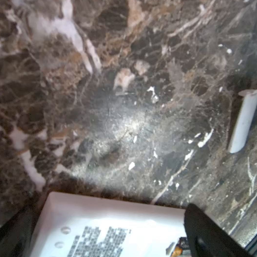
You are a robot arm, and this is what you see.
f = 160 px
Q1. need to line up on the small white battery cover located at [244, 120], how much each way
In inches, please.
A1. The move is 5.2 in to the right and 0.7 in up.

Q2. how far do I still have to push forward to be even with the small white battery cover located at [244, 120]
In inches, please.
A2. 3.0 in forward.

